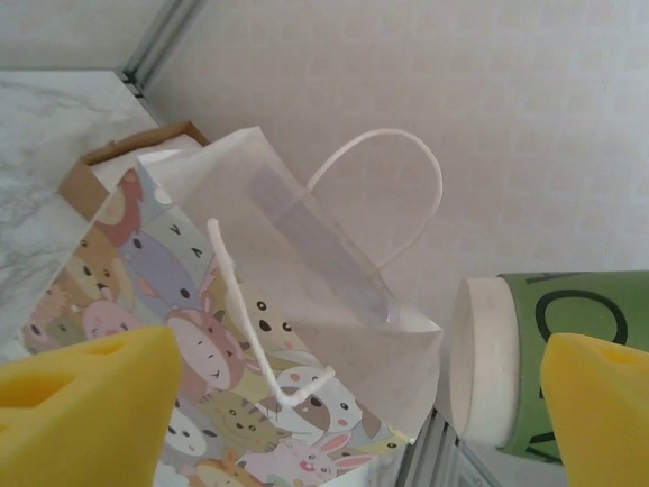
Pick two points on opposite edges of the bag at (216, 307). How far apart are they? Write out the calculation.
Physical size ≈ 25.9 cm
Edges: (37, 307), (412, 307)
Apparent size = 412 - 37 = 375 px
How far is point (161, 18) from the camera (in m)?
0.661
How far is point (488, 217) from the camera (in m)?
0.607
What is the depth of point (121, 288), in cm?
24.9
